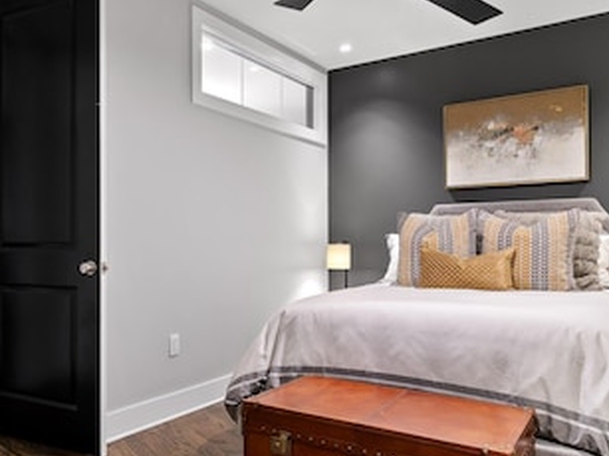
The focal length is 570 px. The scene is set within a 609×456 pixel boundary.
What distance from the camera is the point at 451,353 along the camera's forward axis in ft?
7.22

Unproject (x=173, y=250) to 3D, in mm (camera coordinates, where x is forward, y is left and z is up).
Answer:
(3276, 774, -134)

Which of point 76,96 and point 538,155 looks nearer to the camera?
point 76,96

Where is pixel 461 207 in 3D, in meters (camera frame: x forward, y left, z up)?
(4.48, -1.14, 0.15)

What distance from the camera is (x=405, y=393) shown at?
2.16m

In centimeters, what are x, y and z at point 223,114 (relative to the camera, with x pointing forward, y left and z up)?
(374, 55, 74)

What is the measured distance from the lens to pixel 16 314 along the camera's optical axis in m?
2.86

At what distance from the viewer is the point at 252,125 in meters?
4.05

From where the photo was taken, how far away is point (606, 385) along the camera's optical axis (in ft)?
6.43

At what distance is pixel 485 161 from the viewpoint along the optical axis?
14.6ft

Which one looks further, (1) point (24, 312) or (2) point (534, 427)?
(1) point (24, 312)

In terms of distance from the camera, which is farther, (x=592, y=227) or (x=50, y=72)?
(x=592, y=227)

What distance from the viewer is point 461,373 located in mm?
2169

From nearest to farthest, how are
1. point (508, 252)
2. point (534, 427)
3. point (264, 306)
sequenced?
point (534, 427) → point (508, 252) → point (264, 306)

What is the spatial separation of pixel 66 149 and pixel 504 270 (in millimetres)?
2468

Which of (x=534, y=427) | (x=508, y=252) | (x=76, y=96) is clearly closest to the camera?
(x=534, y=427)

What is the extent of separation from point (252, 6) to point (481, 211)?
6.96 ft

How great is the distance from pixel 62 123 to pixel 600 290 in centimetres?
311

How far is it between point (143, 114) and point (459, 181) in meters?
2.52

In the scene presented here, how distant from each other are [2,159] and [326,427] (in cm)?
226

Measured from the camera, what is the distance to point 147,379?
10.1 ft

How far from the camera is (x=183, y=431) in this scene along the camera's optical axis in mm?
3035

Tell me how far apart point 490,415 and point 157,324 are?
74.1 inches
